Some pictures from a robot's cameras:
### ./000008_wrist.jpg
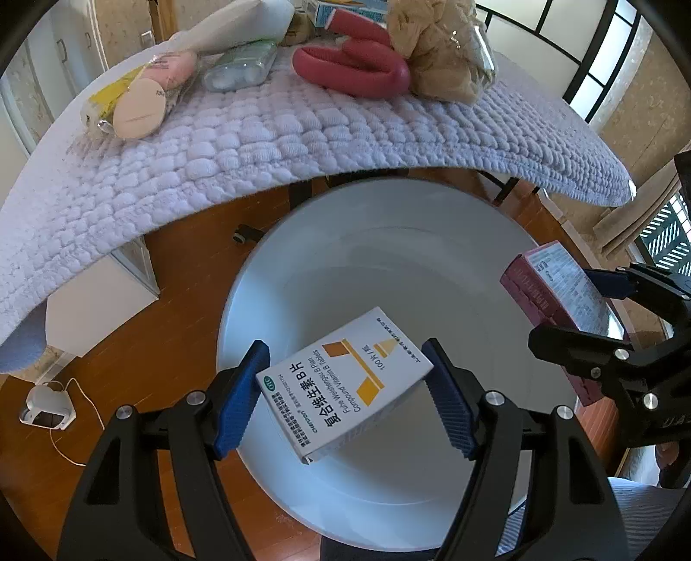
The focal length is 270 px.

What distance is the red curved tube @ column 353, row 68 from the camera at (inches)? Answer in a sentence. In this image, the depth of the red curved tube @ column 353, row 68 is roughly 5.0 inches.
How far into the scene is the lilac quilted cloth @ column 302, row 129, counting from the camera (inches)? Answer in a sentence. The lilac quilted cloth @ column 302, row 129 sits 4.8 inches from the camera.
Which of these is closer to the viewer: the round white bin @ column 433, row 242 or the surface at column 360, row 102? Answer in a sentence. In the depth comparison of the round white bin @ column 433, row 242 and the surface at column 360, row 102, the closer one is the surface at column 360, row 102.
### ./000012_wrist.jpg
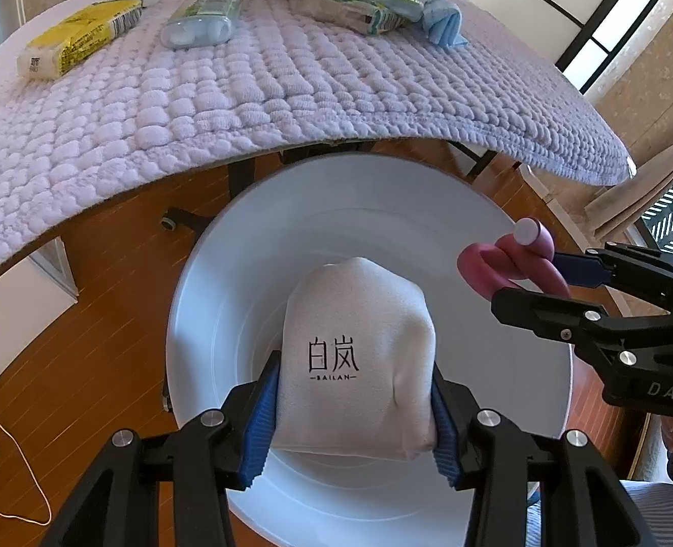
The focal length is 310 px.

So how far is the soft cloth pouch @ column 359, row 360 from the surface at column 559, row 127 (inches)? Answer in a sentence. The straight-line distance between the soft cloth pouch @ column 359, row 360 and the surface at column 559, row 127 is 8.5 inches.
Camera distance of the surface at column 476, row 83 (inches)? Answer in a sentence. The surface at column 476, row 83 has a depth from the camera of 5.9 inches.
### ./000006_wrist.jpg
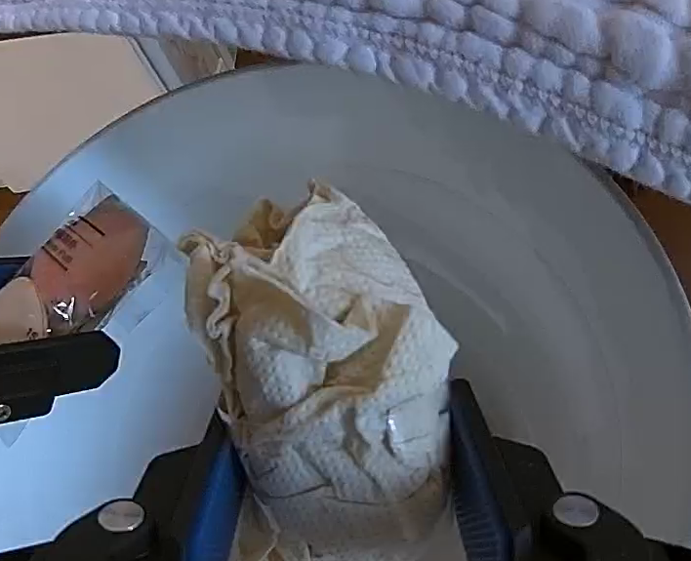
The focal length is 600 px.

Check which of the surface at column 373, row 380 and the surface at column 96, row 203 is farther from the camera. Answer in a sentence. In terms of distance to the camera, between the surface at column 373, row 380 and the surface at column 96, row 203 the larger belongs to the surface at column 96, row 203.
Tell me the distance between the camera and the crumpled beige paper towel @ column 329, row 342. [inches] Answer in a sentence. Along the camera's viewing axis, the crumpled beige paper towel @ column 329, row 342 is 3.6 inches out.
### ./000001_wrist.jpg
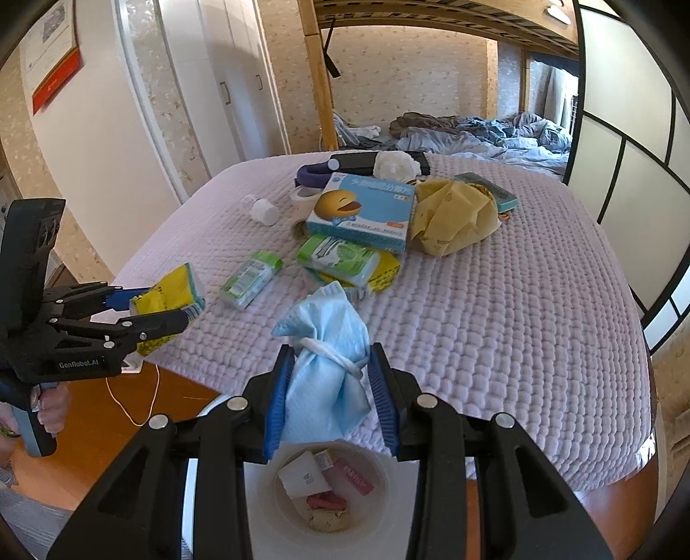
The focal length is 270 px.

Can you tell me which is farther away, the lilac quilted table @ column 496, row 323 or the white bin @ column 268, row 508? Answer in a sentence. Comparing the white bin @ column 268, row 508 and the lilac quilted table @ column 496, row 323, the more distant object is the white bin.
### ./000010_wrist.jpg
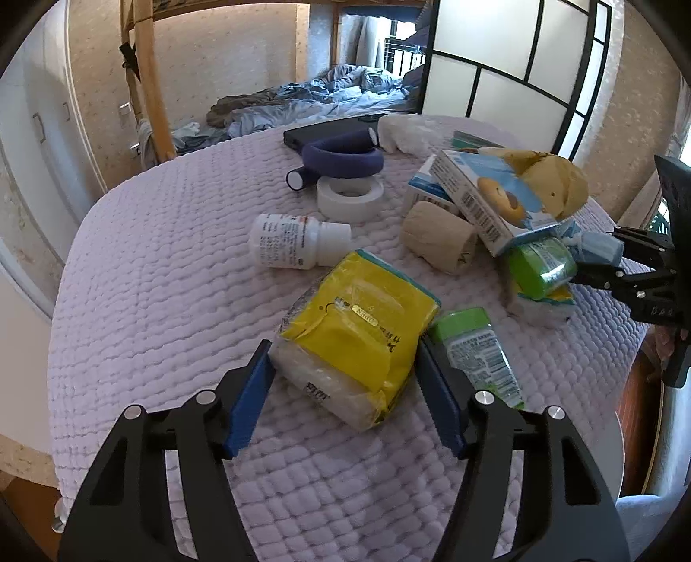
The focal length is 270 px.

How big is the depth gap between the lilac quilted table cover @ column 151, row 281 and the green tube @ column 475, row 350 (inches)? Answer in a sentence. How much farther the lilac quilted table cover @ column 151, row 281 is than the green tube @ column 475, row 350 from the camera: 1.4 inches.
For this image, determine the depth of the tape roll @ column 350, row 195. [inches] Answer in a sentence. From where the picture was taken, the tape roll @ column 350, row 195 is about 7.7 inches away.
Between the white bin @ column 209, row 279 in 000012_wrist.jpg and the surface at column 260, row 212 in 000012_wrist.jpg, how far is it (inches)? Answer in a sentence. The distance of the surface at column 260, row 212 in 000012_wrist.jpg from the white bin @ column 209, row 279 in 000012_wrist.jpg is about 2.0 inches.
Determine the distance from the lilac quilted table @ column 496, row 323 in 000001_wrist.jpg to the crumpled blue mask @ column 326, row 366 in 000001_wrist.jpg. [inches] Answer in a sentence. The distance separating the lilac quilted table @ column 496, row 323 in 000001_wrist.jpg and the crumpled blue mask @ column 326, row 366 in 000001_wrist.jpg is roughly 6.4 inches.
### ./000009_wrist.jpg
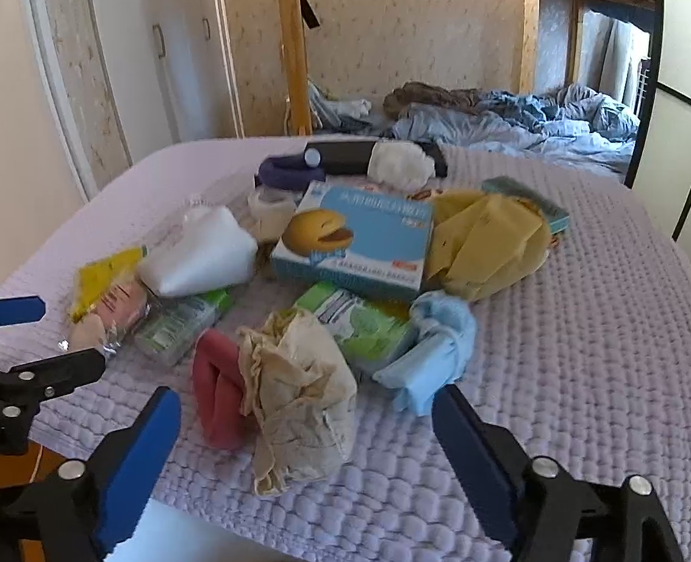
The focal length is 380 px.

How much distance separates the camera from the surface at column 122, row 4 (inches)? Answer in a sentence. The surface at column 122, row 4 appears at a camera distance of 29.0 inches.
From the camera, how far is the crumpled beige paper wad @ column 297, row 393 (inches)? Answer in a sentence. Along the camera's viewing axis, the crumpled beige paper wad @ column 297, row 393 is 5.1 inches out.
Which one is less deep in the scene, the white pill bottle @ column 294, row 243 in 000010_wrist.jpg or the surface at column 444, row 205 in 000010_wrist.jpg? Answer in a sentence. The nearer to the camera, of the white pill bottle @ column 294, row 243 in 000010_wrist.jpg and the surface at column 444, row 205 in 000010_wrist.jpg, is the white pill bottle @ column 294, row 243 in 000010_wrist.jpg.
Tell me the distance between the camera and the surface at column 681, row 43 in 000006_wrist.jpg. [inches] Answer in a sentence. The surface at column 681, row 43 in 000006_wrist.jpg sits 3.7 inches from the camera.
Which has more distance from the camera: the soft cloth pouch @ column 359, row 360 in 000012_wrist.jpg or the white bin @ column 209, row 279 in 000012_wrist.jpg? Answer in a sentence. When the white bin @ column 209, row 279 in 000012_wrist.jpg and the soft cloth pouch @ column 359, row 360 in 000012_wrist.jpg are compared by camera distance, the farther is the white bin.
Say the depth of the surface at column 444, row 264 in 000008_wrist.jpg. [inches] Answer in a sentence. The camera is separated from the surface at column 444, row 264 in 000008_wrist.jpg by 7.3 inches.
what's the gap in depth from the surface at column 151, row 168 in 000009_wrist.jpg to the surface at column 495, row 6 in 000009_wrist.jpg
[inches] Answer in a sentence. The front-to-back separation from the surface at column 151, row 168 in 000009_wrist.jpg back to the surface at column 495, row 6 in 000009_wrist.jpg is 63.9 inches.
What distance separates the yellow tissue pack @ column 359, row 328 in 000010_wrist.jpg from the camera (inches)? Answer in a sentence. The picture puts the yellow tissue pack @ column 359, row 328 in 000010_wrist.jpg at a depth of 4.2 inches.
